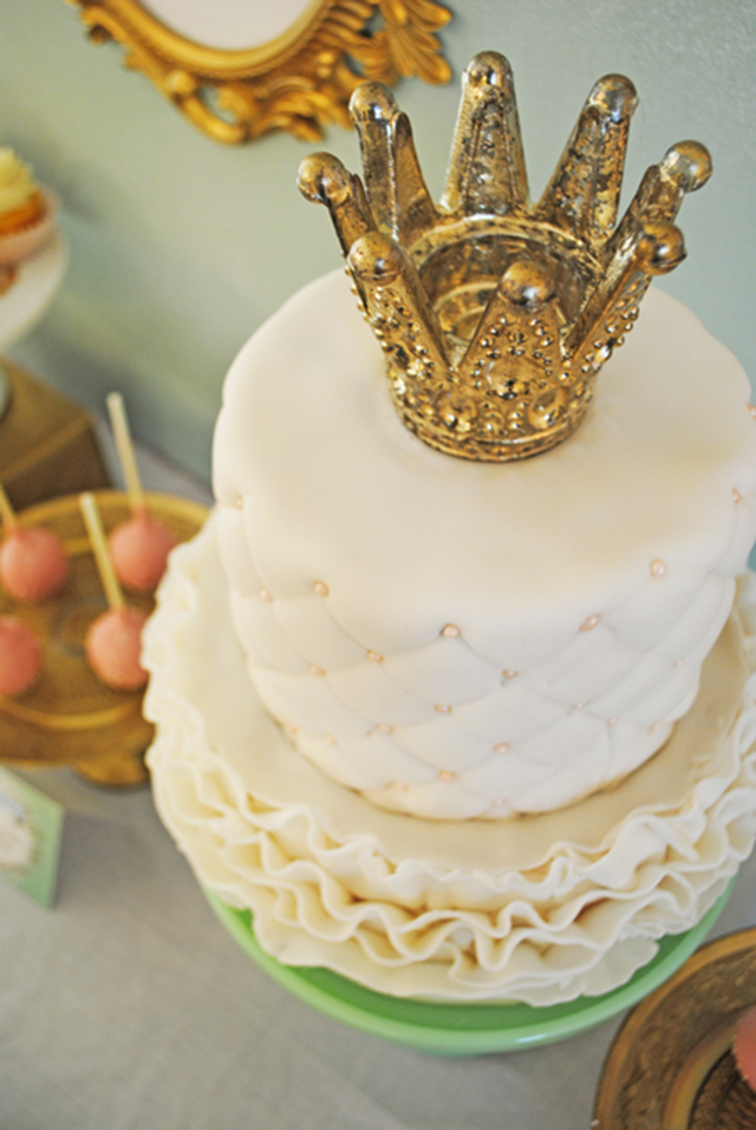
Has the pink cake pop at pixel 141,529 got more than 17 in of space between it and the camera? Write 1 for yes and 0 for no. 1
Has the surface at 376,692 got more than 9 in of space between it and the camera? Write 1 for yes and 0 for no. 1
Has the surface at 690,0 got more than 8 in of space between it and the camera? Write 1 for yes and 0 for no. 1
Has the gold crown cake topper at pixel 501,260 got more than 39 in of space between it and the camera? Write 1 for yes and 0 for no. 0
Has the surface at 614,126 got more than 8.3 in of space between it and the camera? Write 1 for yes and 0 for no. 1
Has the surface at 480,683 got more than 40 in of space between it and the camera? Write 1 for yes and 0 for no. 0
